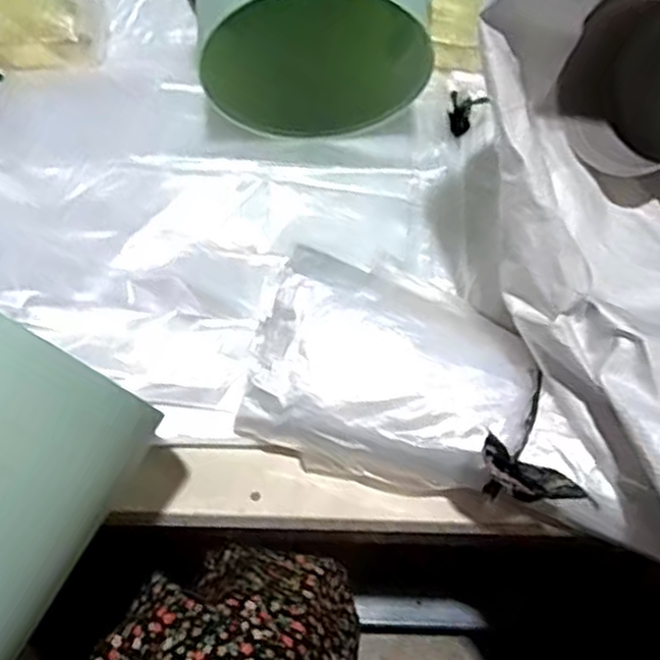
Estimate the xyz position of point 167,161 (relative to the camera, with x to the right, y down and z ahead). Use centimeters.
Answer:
(-12.4, -12.2, 59.3)

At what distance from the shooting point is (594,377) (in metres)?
0.47

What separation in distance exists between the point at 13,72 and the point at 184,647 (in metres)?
0.48

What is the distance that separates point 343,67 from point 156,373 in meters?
0.28

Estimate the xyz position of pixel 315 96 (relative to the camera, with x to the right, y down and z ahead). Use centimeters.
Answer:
(-1.4, -18.0, 63.5)

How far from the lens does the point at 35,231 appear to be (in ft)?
1.83

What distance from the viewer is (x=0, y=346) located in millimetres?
336

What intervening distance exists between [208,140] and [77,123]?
0.343 ft

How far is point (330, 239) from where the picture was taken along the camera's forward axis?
581 millimetres

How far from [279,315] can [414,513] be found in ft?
0.54

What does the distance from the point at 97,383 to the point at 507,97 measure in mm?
269

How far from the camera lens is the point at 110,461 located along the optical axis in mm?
384

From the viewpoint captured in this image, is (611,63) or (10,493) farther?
(611,63)

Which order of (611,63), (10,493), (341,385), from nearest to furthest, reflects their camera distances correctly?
1. (10,493)
2. (341,385)
3. (611,63)

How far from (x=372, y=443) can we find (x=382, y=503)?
6.5 cm

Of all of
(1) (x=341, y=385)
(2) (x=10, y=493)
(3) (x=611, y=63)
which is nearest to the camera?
(2) (x=10, y=493)

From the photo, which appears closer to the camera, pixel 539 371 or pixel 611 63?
pixel 539 371

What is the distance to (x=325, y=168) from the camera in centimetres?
59.9

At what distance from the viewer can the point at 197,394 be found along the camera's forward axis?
52.9 centimetres

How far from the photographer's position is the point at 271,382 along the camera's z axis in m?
0.51

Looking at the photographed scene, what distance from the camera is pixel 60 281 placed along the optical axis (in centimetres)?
53.6

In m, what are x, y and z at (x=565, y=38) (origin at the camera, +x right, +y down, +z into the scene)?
(0.145, -0.178, 0.513)
